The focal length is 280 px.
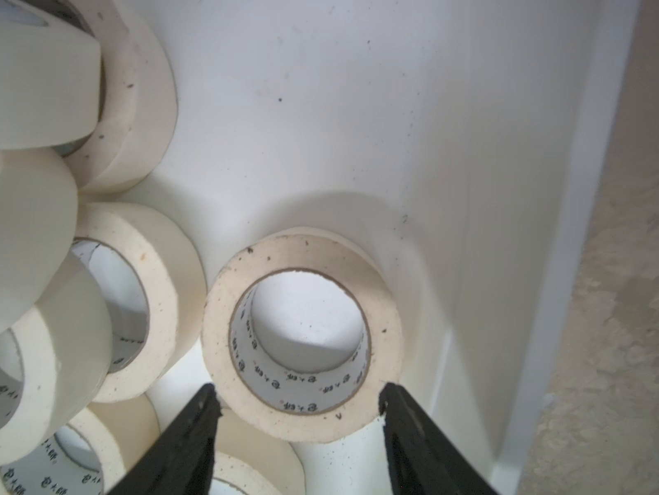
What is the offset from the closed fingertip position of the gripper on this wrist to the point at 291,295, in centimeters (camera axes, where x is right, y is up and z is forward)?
(-1.8, 2.0, 9.4)

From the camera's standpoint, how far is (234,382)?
0.15 metres

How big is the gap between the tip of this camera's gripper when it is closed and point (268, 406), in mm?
76

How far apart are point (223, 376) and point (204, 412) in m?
0.08

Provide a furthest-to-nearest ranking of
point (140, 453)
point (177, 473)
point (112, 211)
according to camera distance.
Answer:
1. point (140, 453)
2. point (112, 211)
3. point (177, 473)

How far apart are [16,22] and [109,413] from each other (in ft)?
0.66

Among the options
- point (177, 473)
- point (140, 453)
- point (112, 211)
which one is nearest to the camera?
point (177, 473)

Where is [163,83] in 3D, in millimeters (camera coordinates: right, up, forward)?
(-97, 89, 151)

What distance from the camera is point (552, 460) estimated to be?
0.20m

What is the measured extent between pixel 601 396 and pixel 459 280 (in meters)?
0.12

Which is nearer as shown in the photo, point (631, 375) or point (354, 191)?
point (354, 191)

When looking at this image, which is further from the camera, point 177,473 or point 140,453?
point 140,453

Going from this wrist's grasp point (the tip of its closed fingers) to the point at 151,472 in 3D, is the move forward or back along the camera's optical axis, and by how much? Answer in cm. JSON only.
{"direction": "back", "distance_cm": 3.7}

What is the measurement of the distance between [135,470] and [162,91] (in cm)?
17.0

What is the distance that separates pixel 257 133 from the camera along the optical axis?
0.17m

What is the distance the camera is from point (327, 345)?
0.637ft

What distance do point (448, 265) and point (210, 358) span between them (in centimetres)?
15.3

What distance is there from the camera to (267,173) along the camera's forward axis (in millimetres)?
176

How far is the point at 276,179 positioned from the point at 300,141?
2.7 centimetres

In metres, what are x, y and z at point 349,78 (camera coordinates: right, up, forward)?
(0.011, 0.094, 0.167)

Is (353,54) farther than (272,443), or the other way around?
(272,443)

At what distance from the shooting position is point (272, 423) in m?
0.16

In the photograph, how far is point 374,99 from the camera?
0.554ft

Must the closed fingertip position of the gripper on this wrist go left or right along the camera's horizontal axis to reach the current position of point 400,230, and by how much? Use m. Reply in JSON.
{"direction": "right", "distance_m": 0.053}

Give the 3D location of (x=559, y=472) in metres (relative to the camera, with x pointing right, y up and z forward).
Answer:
(0.153, -0.142, 0.206)

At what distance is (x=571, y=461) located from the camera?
20.5 centimetres

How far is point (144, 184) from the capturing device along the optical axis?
0.18 m
